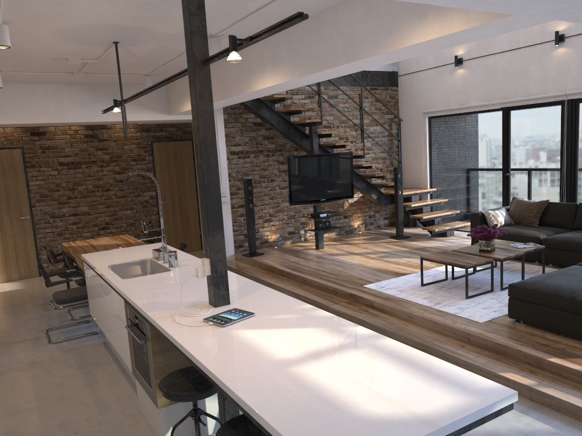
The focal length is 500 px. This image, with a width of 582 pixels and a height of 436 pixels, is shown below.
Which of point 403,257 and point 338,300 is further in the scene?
point 403,257

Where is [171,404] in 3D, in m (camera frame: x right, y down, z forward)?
(-0.74, 1.12, 3.14)

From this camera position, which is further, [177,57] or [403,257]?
[403,257]

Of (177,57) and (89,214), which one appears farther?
(89,214)

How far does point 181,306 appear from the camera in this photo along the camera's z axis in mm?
2940

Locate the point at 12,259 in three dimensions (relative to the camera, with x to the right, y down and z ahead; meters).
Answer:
(-4.47, 0.55, 8.10)

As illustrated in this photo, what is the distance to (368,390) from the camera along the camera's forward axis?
1881 mm

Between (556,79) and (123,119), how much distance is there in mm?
5847

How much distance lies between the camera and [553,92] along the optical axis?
707cm

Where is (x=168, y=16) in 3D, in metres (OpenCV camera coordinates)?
(-0.92, -1.58, 3.80)

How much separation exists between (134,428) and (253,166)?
17.5ft

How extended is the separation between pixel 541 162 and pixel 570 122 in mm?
709

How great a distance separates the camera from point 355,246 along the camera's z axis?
319 inches

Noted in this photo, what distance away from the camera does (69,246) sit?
259 inches

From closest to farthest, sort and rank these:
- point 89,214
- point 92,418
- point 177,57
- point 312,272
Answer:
point 92,418 < point 177,57 < point 312,272 < point 89,214

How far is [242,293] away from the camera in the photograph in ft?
10.7

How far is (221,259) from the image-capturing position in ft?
9.85

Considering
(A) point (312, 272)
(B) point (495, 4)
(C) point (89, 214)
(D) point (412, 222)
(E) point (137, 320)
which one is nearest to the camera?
(B) point (495, 4)

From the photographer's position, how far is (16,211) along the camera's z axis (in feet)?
26.4

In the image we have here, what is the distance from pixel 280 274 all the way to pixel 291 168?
63.7 inches

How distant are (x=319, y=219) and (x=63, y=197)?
428 centimetres

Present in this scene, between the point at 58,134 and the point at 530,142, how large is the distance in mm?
7452

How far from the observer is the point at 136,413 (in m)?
3.65
